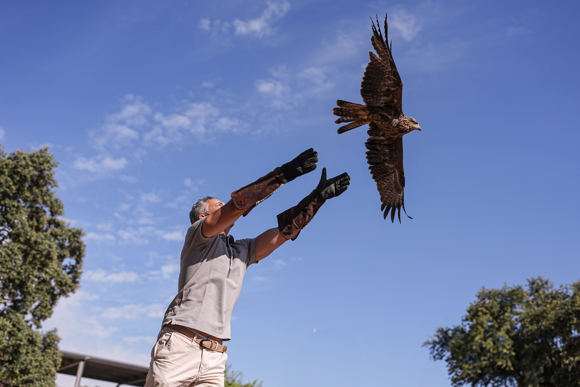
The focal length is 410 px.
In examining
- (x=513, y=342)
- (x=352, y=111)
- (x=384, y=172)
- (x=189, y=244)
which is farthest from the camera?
(x=513, y=342)

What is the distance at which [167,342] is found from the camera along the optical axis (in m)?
2.61

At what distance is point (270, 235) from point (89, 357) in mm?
17244

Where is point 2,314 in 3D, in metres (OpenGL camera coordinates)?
(-10.16, -4.28, -14.62)

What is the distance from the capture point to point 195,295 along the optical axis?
2719 millimetres

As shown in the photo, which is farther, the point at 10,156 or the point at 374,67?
the point at 10,156

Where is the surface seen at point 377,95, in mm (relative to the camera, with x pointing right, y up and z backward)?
(1054, 1178, -4996)

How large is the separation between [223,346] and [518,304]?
93.2 ft

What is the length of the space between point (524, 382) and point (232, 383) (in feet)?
59.8

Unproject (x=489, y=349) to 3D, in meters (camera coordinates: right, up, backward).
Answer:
(11.81, -9.20, -24.52)

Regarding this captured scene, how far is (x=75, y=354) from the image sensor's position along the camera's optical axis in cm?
1686

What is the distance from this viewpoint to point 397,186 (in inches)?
229

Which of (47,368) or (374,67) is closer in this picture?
(374,67)

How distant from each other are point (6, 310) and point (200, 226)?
1598 centimetres

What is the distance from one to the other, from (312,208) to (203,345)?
3.86ft

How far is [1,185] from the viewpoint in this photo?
52.2ft

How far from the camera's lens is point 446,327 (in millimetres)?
28797

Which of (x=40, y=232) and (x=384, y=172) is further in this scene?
(x=40, y=232)

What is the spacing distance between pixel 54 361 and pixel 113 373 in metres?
4.46

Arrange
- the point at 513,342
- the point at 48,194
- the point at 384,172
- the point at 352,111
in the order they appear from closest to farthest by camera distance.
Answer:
the point at 352,111 → the point at 384,172 → the point at 48,194 → the point at 513,342

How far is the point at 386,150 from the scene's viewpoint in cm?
577

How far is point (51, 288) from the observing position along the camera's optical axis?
16156 mm

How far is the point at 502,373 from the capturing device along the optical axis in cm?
2489
